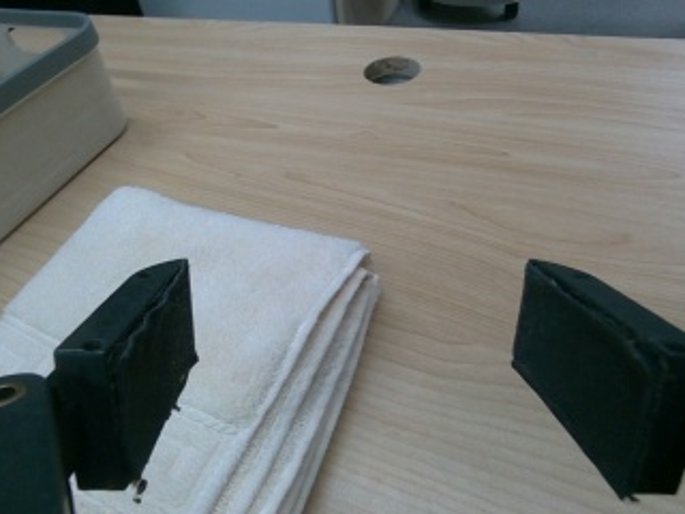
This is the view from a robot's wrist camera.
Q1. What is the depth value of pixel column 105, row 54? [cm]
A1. Seen from the camera, pixel column 105, row 54 lies at a depth of 51.3 centimetres.

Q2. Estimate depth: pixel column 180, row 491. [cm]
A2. From the viewpoint of this photo, pixel column 180, row 491 is 15.6 centimetres away.

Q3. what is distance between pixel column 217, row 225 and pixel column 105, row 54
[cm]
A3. Taking depth into account, pixel column 217, row 225 and pixel column 105, row 54 are 41.0 centimetres apart.

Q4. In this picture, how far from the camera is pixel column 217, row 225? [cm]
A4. Relative to the camera, pixel column 217, row 225 sits at a depth of 23.2 centimetres.

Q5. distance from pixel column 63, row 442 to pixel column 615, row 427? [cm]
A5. Between pixel column 63, row 442 and pixel column 615, row 427, the distance is 7.8 centimetres.

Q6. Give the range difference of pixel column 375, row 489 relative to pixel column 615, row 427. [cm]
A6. Along the optical axis, pixel column 375, row 489 lies beyond pixel column 615, row 427 by 11.6 centimetres.

